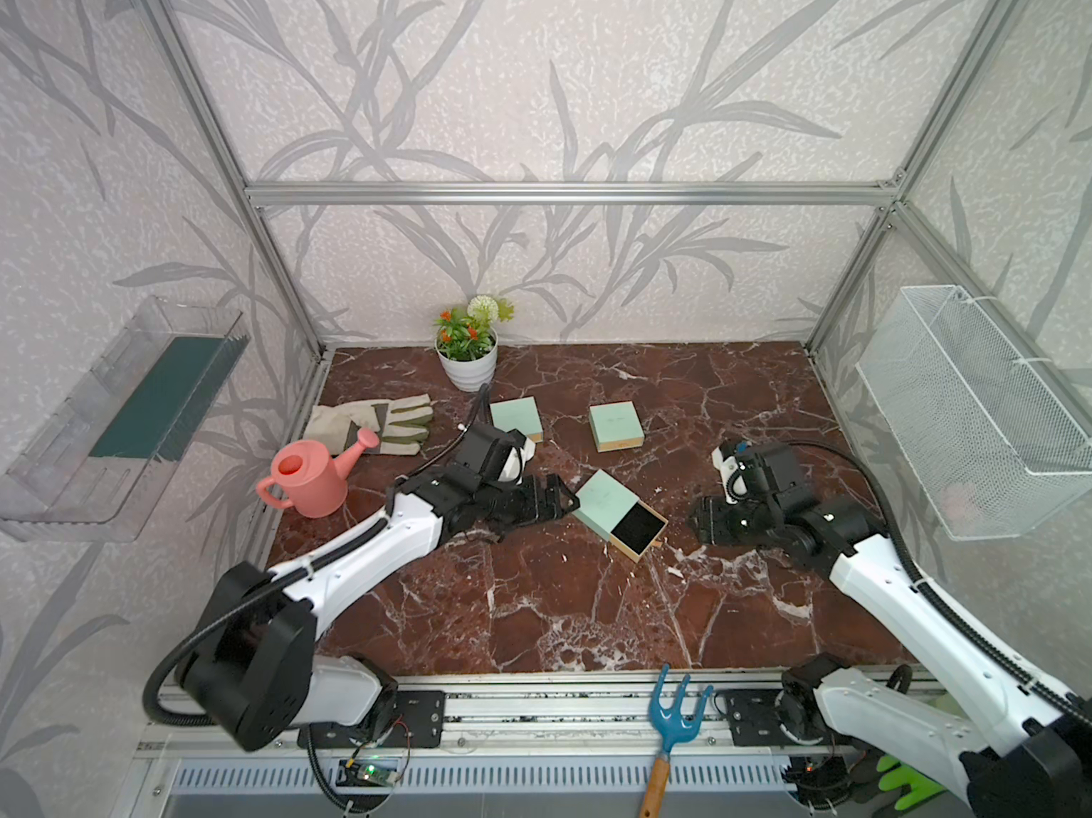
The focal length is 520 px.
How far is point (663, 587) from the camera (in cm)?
87.5
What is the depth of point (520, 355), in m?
1.223
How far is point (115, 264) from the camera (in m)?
0.699
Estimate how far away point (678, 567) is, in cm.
90.0
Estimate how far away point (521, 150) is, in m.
0.924
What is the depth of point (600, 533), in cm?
92.4
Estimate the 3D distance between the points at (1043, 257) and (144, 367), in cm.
126.1
